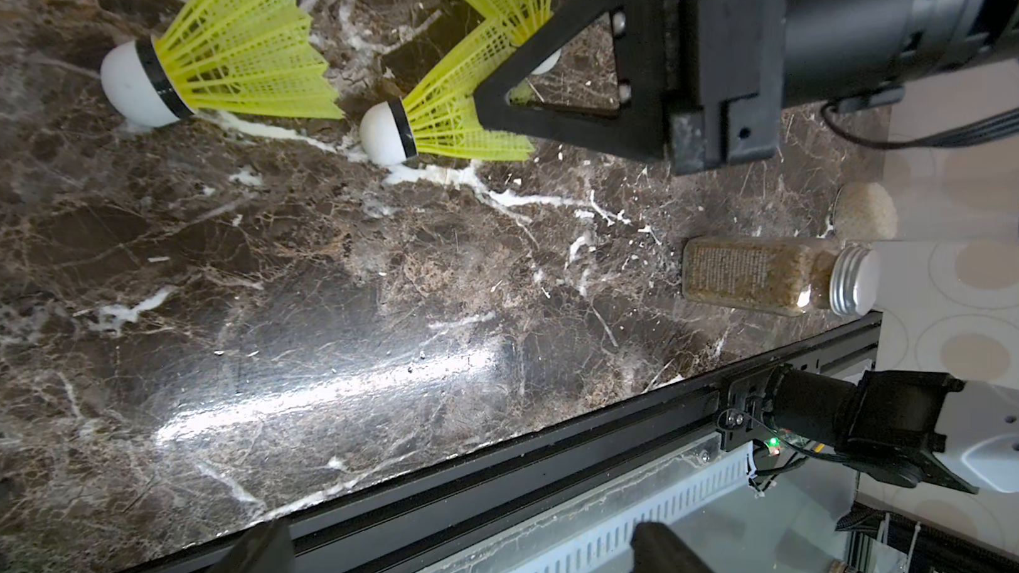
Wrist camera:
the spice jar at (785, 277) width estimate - 2 inches.
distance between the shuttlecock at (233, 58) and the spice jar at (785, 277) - 14 inches.
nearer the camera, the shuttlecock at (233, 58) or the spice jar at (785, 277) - The shuttlecock.
